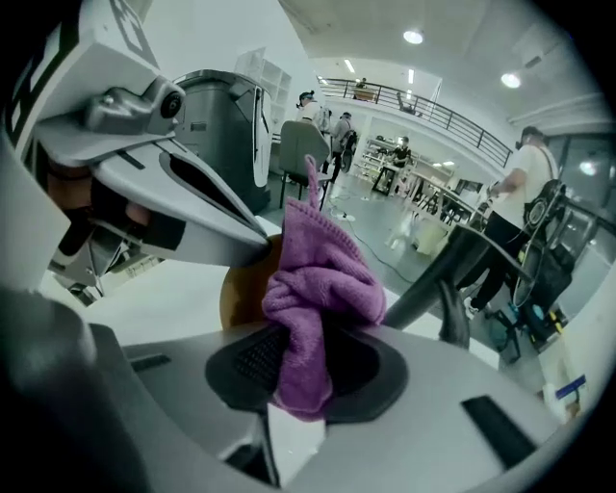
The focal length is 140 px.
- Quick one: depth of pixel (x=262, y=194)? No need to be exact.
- 118 cm.
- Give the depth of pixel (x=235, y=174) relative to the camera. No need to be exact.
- 81 cm.
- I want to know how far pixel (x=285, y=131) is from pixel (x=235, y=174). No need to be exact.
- 47 cm.
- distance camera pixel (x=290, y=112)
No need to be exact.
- 201 cm.
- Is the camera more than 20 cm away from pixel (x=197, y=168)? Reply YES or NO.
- NO.
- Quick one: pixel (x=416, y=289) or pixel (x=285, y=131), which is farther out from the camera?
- Pixel (x=285, y=131).
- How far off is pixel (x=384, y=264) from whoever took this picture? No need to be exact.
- 107 cm.
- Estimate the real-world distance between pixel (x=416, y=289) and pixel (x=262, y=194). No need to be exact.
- 125 cm.
